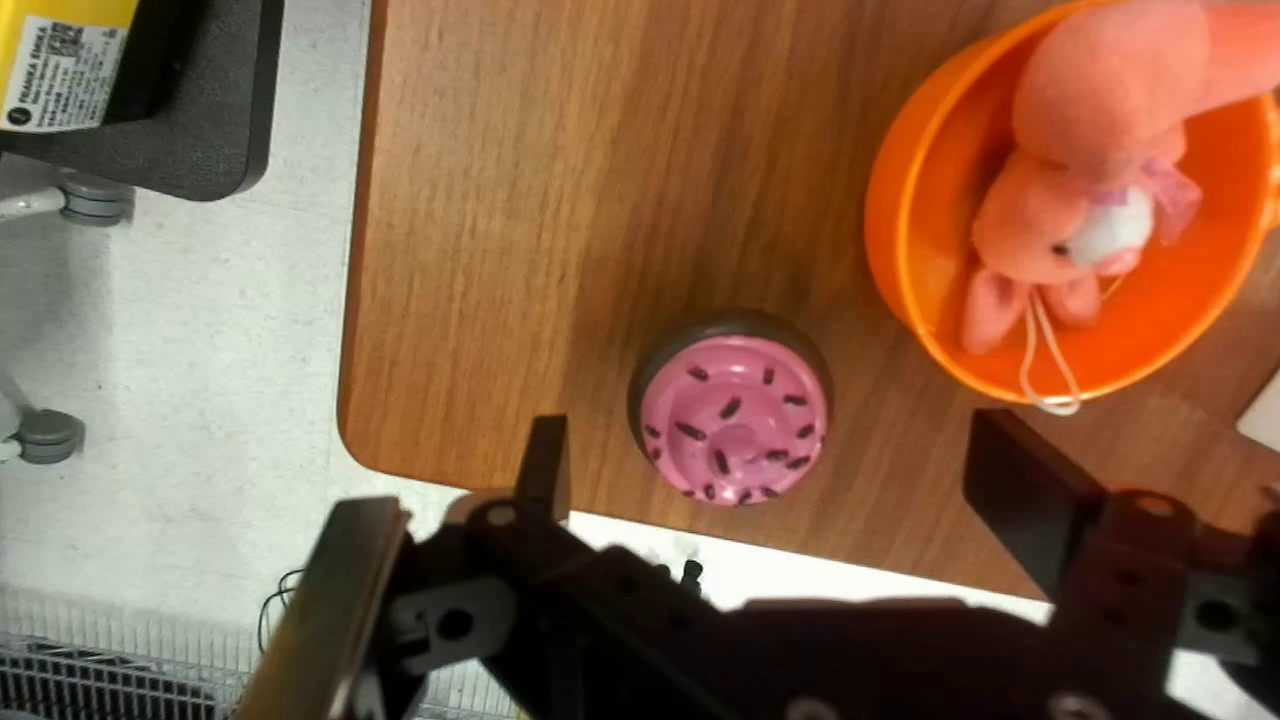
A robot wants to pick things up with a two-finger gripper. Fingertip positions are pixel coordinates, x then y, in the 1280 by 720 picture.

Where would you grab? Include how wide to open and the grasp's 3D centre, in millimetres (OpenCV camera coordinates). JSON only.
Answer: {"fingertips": [[608, 434], [851, 338]], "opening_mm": 66, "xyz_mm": [22, 7, 187]}

